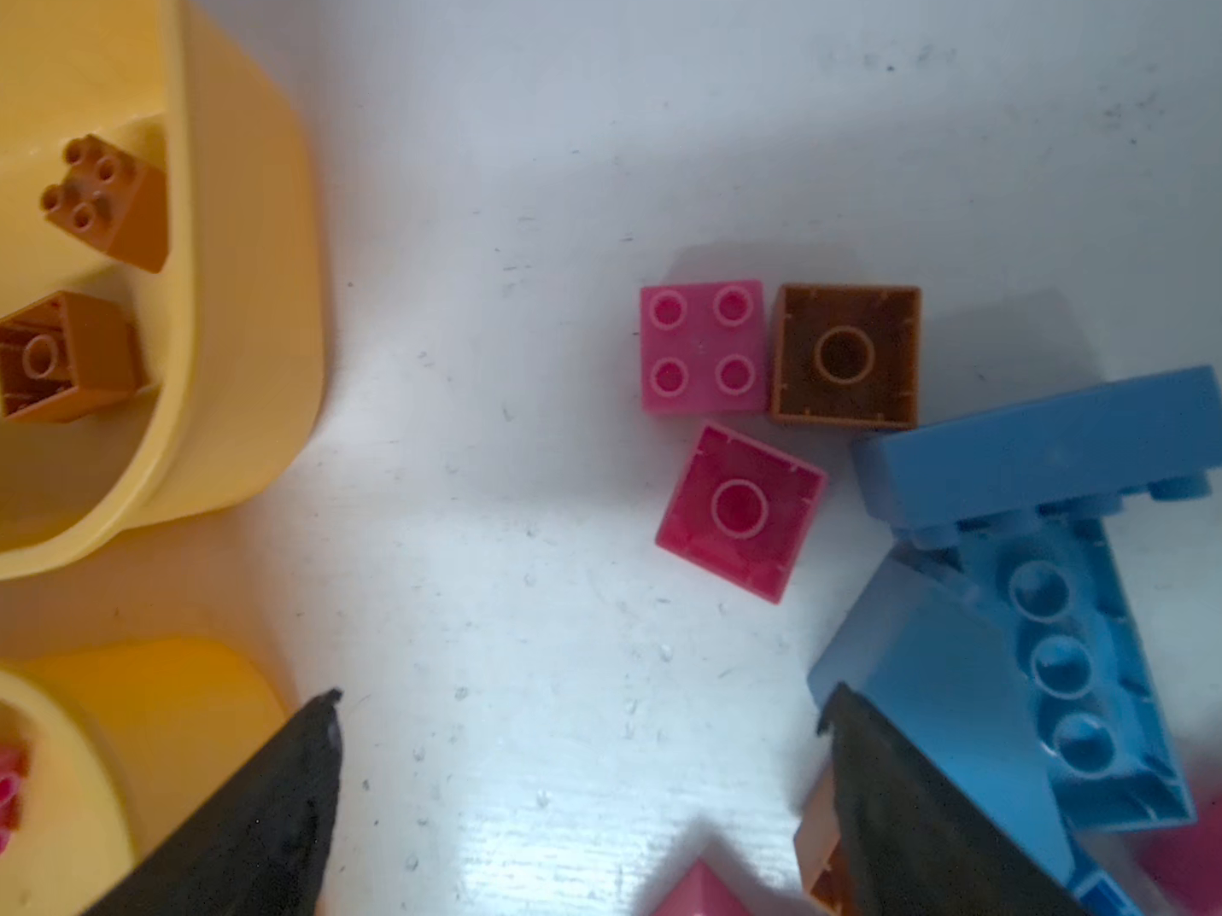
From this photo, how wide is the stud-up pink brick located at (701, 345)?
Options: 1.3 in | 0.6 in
1.3 in
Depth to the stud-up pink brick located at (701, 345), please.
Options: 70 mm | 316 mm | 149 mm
149 mm
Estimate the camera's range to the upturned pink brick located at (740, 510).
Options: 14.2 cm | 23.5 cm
14.2 cm
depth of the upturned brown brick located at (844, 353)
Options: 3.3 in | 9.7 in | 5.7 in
5.7 in
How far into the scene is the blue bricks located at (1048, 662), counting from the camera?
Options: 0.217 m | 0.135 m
0.135 m
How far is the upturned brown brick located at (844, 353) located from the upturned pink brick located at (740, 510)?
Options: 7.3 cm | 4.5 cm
4.5 cm
